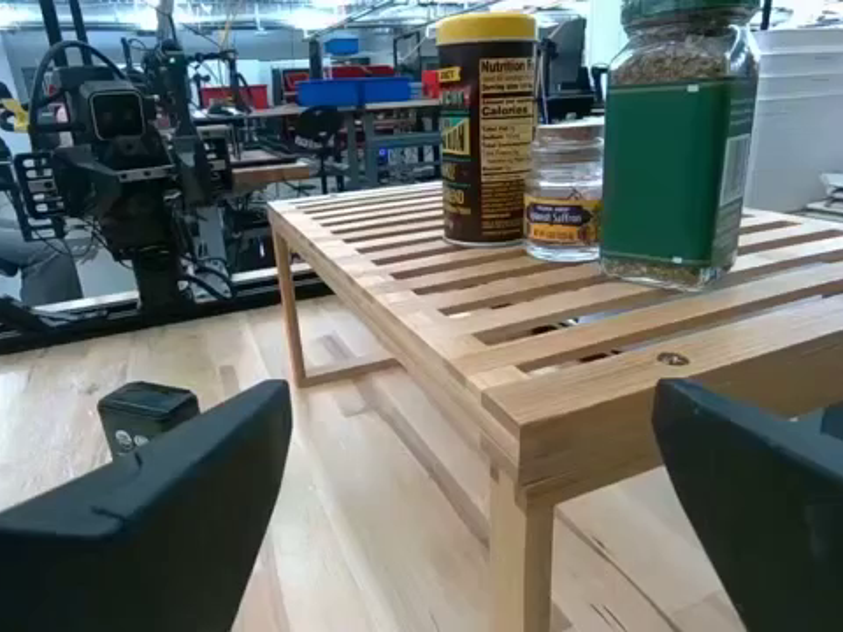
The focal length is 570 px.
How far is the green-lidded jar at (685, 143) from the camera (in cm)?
19.7
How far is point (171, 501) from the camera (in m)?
0.064
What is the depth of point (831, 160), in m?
1.132
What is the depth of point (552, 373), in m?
0.157
